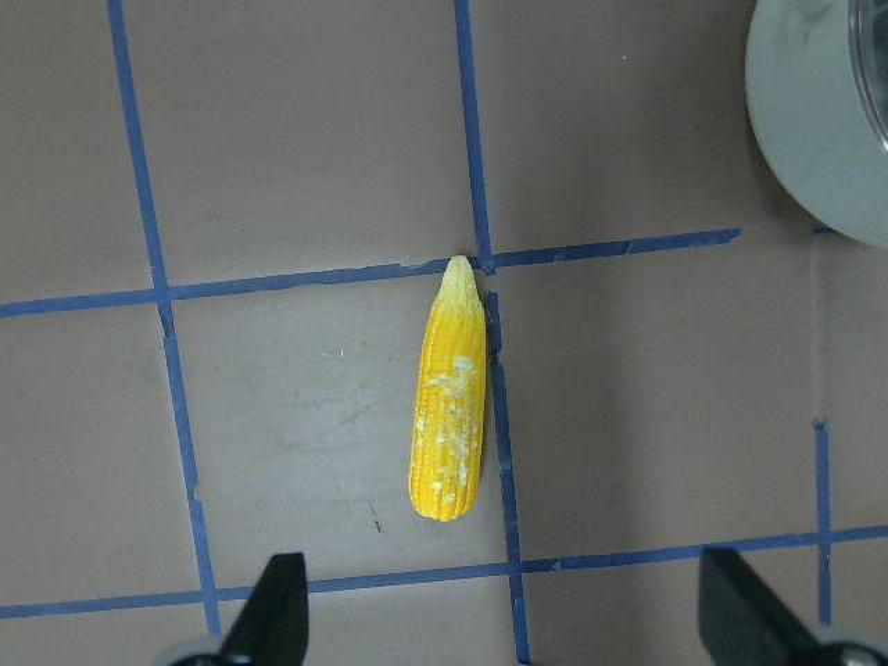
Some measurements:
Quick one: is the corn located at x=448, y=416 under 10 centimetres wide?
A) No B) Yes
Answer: B
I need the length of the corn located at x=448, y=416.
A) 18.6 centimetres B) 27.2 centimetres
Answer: A
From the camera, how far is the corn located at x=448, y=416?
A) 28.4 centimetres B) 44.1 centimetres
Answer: B
